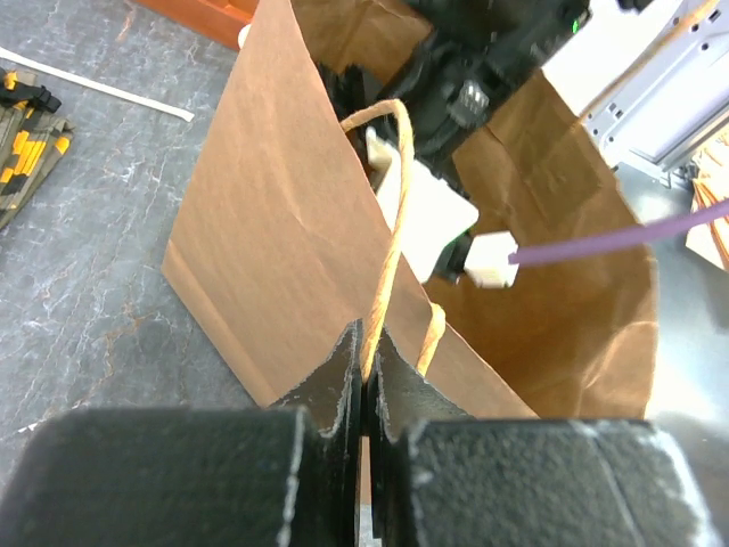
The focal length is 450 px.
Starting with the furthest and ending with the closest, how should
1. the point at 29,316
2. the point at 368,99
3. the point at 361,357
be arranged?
the point at 29,316, the point at 368,99, the point at 361,357

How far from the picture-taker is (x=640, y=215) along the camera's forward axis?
73.2 cm

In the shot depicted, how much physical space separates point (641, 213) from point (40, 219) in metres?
0.836

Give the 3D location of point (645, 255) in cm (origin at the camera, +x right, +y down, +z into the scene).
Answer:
(14.1, -1.0, 22.7)

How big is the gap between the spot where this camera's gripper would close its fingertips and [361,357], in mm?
38

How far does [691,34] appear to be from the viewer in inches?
15.66

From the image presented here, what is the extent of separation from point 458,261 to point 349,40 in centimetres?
15.8

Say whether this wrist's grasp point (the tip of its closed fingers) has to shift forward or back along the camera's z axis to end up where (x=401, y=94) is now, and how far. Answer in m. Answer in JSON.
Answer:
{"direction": "forward", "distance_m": 0.089}

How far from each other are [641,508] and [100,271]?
49.4 centimetres

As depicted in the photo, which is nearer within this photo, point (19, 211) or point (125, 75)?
point (19, 211)

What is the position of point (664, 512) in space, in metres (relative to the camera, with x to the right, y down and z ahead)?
(0.019, 0.016, 0.029)

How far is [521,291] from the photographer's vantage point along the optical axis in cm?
29.0

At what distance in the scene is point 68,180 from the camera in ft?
1.541

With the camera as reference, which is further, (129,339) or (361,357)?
(129,339)

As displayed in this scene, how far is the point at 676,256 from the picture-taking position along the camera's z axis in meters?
0.704

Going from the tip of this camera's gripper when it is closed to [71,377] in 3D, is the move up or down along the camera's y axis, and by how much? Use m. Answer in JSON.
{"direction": "down", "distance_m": 0.070}

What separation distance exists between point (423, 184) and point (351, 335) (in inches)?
3.79

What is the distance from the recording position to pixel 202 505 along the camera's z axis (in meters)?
0.030

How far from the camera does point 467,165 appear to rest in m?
0.291

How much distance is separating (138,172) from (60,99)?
0.135 metres

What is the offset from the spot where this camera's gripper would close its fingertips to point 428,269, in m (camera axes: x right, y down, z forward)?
(0.027, -0.021, 0.051)

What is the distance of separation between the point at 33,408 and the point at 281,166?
1.089 feet

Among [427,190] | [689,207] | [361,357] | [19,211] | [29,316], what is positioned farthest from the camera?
[689,207]

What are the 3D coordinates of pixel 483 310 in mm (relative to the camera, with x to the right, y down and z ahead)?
(79, 25, 314)

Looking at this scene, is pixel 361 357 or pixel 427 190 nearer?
pixel 361 357

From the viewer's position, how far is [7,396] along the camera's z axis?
363 millimetres

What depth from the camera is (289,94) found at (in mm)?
174
